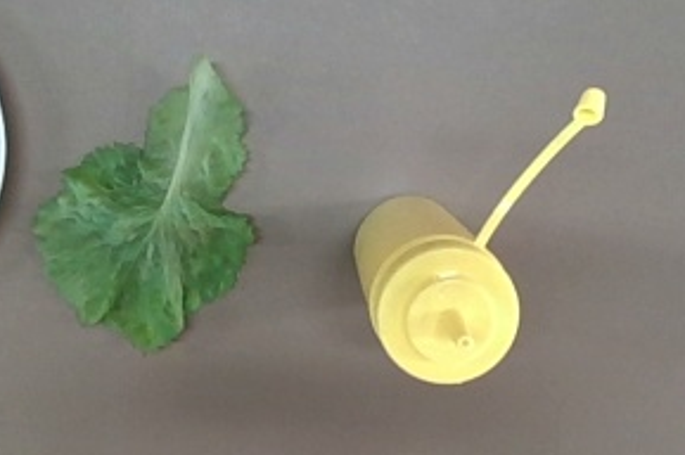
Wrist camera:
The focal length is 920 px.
Input: Packing a shelf left to right in the order shown in the photo, does the leaf go in before or after the yellow squeeze bottle at (444, 306)?
A. after B. before
Output: B. before
Input: Setting something down next to the yellow squeeze bottle at (444, 306) but not between the leaf and the yellow squeeze bottle at (444, 306), which side of the yellow squeeze bottle at (444, 306) should it go, right or left?
A. right B. left
Output: A. right
